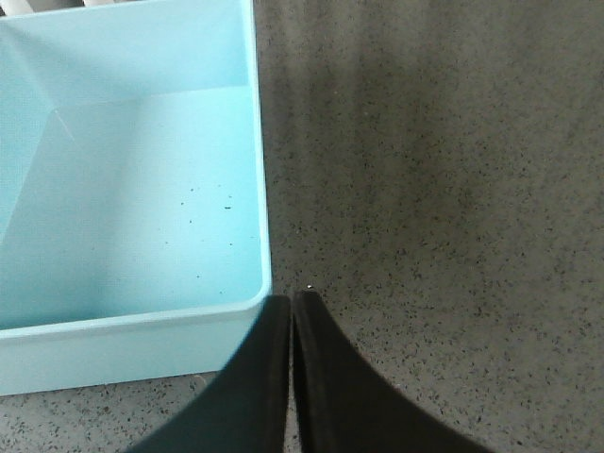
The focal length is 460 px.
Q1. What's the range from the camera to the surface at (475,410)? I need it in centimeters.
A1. 27.8 centimeters

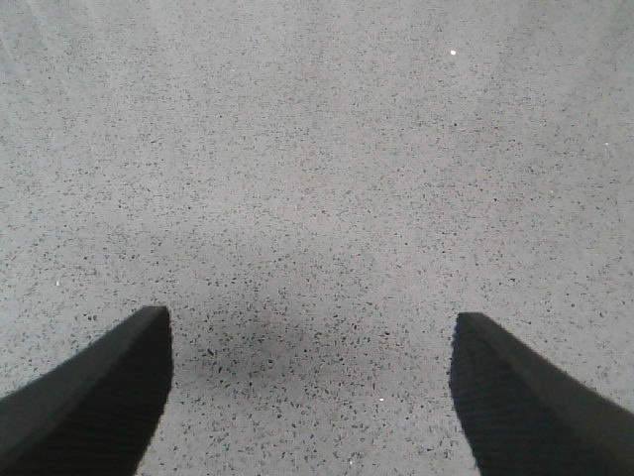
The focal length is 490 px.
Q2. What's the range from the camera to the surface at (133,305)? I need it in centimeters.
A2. 33.6 centimeters

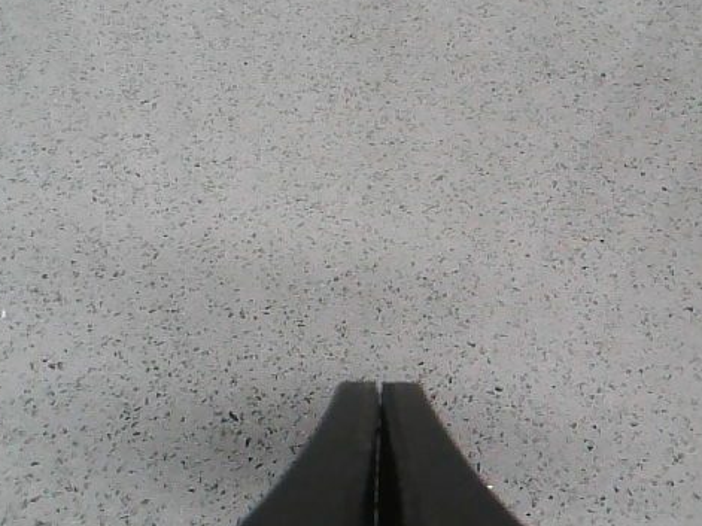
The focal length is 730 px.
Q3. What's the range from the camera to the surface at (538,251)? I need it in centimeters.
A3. 37.0 centimeters

